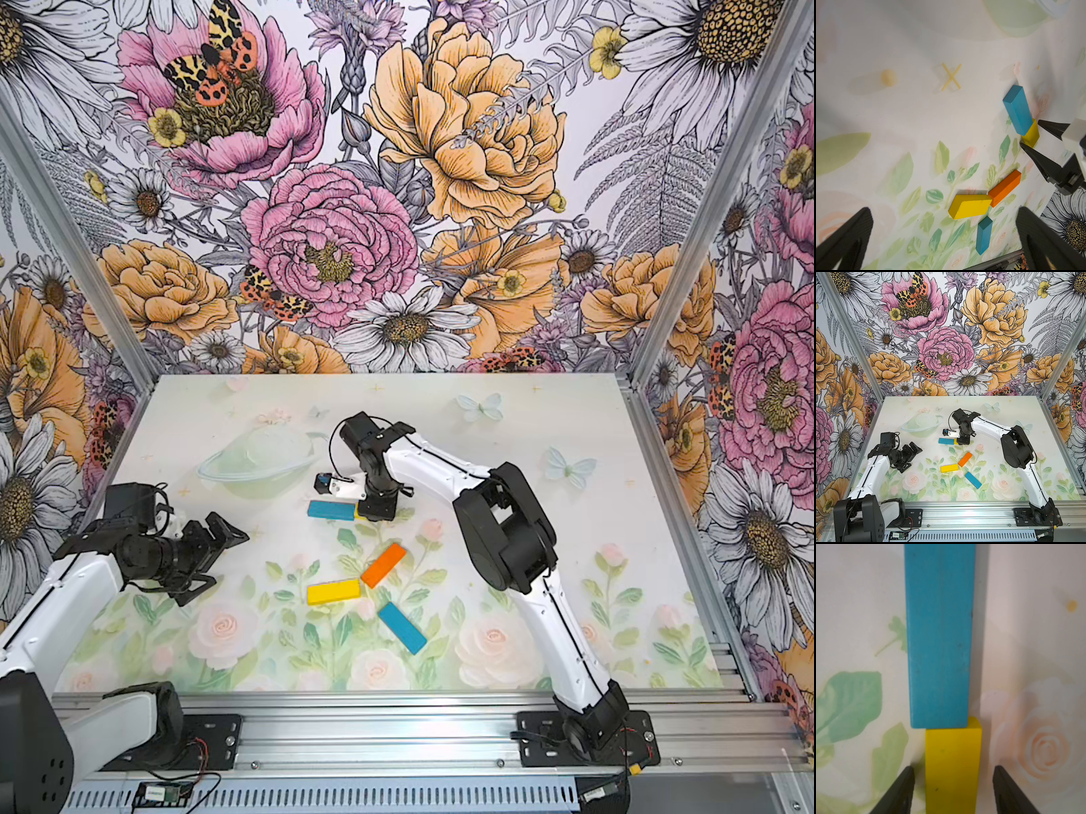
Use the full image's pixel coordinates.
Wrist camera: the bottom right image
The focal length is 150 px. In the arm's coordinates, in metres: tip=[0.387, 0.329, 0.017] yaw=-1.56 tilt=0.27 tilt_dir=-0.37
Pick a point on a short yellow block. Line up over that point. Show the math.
Short yellow block: pixel (953, 765)
Going straight down, the gripper lands at: (955, 768)
Offset right in the picture: about -0.002 m
Offset up in the picture: about 0.010 m
Picture right, in the arm's axes = (cos(yaw), sin(yaw)) = (cos(-1.56), sin(-1.56)) = (0.011, -1.000)
Picture up, in the arm's axes = (-sin(yaw), cos(yaw)) = (1.000, 0.011)
Move = offset right * picture right + offset up * picture up = -0.002 * (0.011, -1.000) + 0.010 * (1.000, 0.011) = (0.010, 0.002) m
Target = tip + move = (0.387, 0.329) + (0.010, 0.002) = (0.397, 0.331) m
Length of the move = sqrt(0.010^2 + 0.002^2) = 0.010 m
Lined up before moving (within 0.02 m)? 0.010 < 0.02, so yes
